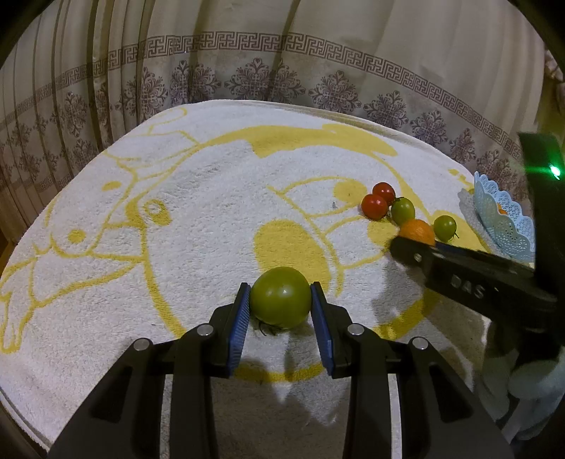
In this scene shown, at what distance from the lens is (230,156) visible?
0.776 ft

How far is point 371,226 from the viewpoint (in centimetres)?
20.1

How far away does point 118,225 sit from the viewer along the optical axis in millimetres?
148

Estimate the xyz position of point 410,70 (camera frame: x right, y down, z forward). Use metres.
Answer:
(0.332, -0.413, 0.361)

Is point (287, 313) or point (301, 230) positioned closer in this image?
point (287, 313)

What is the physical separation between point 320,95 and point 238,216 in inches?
17.65

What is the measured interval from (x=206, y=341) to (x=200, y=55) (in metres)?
0.572

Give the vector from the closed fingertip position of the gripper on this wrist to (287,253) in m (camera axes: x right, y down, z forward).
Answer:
(0.006, -0.019, 0.031)

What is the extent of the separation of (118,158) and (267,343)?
0.281 meters

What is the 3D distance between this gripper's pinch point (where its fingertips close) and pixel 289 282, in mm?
24

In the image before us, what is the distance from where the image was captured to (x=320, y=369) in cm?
10.8

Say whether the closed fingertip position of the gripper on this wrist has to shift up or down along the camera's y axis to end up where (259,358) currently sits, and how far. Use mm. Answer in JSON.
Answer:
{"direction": "down", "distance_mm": 36}

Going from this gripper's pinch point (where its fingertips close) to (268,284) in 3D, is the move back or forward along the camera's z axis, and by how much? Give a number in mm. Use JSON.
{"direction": "back", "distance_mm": 22}

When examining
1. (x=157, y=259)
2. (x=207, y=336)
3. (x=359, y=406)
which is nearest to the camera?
(x=359, y=406)

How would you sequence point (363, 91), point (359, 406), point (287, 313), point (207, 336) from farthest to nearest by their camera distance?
point (363, 91) > point (287, 313) > point (207, 336) > point (359, 406)

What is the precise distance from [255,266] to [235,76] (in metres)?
0.494

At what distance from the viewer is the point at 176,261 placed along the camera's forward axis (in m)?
0.140

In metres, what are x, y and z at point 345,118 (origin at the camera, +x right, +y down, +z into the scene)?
(0.148, -0.257, 0.424)

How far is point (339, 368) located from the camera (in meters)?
0.061

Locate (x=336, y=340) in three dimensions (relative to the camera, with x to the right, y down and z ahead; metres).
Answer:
(0.021, 0.040, 0.072)

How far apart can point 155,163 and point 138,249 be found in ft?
0.418

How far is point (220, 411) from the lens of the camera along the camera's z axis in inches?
3.21

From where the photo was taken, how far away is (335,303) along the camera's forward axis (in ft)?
0.459

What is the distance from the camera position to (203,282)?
13.4 centimetres

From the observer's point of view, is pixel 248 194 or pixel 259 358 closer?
pixel 259 358

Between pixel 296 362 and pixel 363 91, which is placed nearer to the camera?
pixel 296 362

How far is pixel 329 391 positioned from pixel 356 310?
0.196 feet
